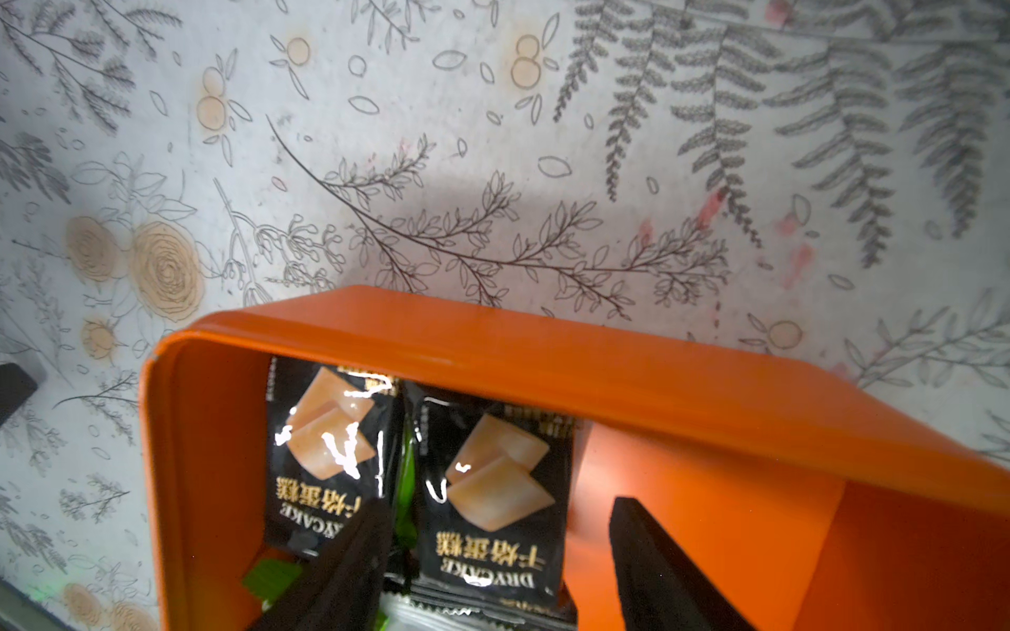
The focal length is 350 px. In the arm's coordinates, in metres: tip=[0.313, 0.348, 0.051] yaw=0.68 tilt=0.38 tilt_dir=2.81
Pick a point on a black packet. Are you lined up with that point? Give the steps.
Black packet: pixel (317, 491)
Where the gripper would land: (503, 513)
Error right in the image ≈ -0.059 m
Error up in the image ≈ -0.003 m
Image right, in the arm's axes = (cos(yaw), sin(yaw)) = (cos(0.68), sin(0.68)) = (0.778, 0.629)
Image up, in the arm's axes = (-sin(yaw), cos(yaw)) = (-0.629, 0.778)
Move = error right × image right + error up × image up = -0.059 × (0.778, 0.629) + (-0.003) × (-0.629, 0.778) = (-0.044, -0.039) m
Goal = tip + move = (0.313, 0.348) + (-0.044, -0.039) = (0.269, 0.309) m
Distance to move = √((-0.044)² + (-0.039)²) = 0.059 m
Lined up (within 0.02 m)? 0.059 ≥ 0.02, so no
